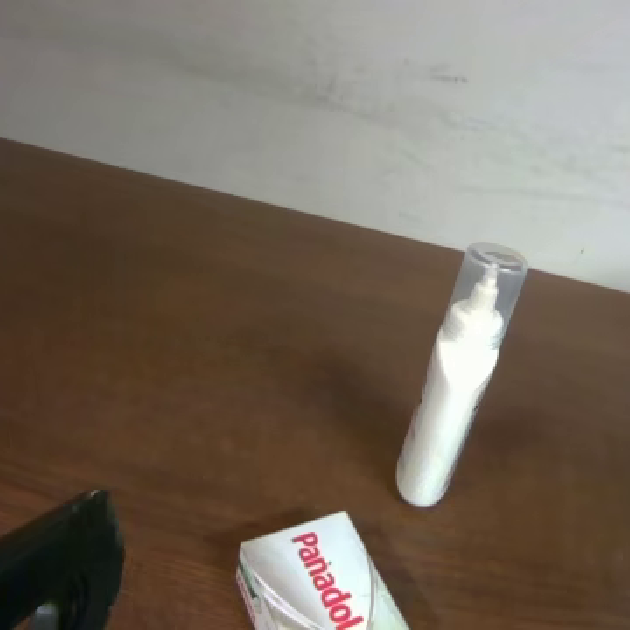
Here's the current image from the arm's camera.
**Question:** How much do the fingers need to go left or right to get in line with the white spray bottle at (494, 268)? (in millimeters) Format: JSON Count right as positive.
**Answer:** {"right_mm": 42}

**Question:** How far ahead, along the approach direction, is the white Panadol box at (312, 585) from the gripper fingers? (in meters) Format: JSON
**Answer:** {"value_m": 0.086}

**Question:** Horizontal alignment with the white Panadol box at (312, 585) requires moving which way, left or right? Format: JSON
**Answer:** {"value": "left"}

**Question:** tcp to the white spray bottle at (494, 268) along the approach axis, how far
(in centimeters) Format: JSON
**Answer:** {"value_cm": 16.9}

